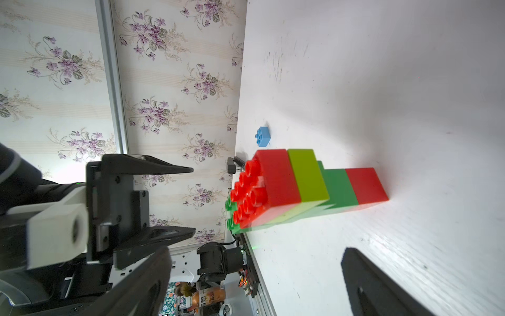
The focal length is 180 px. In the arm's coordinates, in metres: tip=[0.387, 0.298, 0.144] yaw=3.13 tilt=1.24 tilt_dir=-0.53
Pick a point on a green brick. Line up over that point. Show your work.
Green brick: at (309, 179)
Going straight down, the gripper lands at: (414, 225)
Gap right in the picture ~ 0.000 m
Gap up in the picture ~ 0.039 m
Picture right, in the arm's axes = (cos(yaw), sin(yaw)) = (cos(3.13), sin(3.13)) = (-1.000, 0.012)
Picture up, in the arm's axes = (-sin(yaw), cos(yaw)) = (-0.012, -1.000)
Move = gap right * picture right + gap up * picture up = 0.000 * (-1.000, 0.012) + 0.039 * (-0.012, -1.000) = (0.000, -0.039) m
New position = tip + move = (0.387, 0.298) + (0.000, -0.039) = (0.387, 0.259) m
Length of the move = sqrt(0.000**2 + (-0.039)**2) = 0.039 m
Lined up to begin with (within 0.02 m)? 0.039 >= 0.02, so no
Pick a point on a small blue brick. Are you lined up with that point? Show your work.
Small blue brick: at (262, 136)
Going straight down, the gripper lands at: (414, 225)
Gap right in the picture ~ -0.272 m
Gap up in the picture ~ 0.100 m
Picture right, in the arm's axes = (cos(yaw), sin(yaw)) = (cos(3.13), sin(3.13)) = (-1.000, 0.012)
Picture up, in the arm's axes = (-sin(yaw), cos(yaw)) = (-0.012, -1.000)
Move = gap right * picture right + gap up * picture up = -0.272 * (-1.000, 0.012) + 0.100 * (-0.012, -1.000) = (0.271, -0.103) m
New position = tip + move = (0.387, 0.298) + (0.271, -0.103) = (0.658, 0.195) m
Length of the move = sqrt(0.271**2 + (-0.103)**2) = 0.290 m
Lined up (within 0.02 m)? 0.290 >= 0.02, so no
